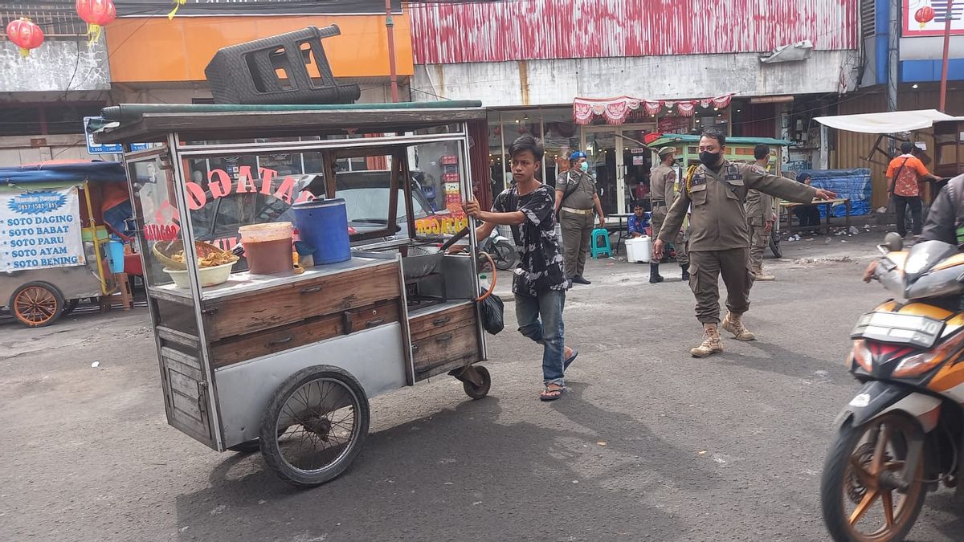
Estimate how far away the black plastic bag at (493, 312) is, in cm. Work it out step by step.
Opposite edges: (491, 294), (492, 334)
Real size ≈ 29.1 cm
Size in pixels = sqrt((492 - 491)^2 + (334 - 294)^2) = 40 px
Focal length ≈ 680 px
Depth = focal length * real size / size in pixels = 680 * 29.1 / 40 = 494.7 cm
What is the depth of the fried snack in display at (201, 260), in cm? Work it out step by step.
Opposite edges: (172, 258), (238, 258)
Real size ≈ 37.6 cm
Size in pixels = 238 - 172 = 66 px
Depth = focal length * real size / size in pixels = 680 * 37.6 / 66 = 387.4 cm
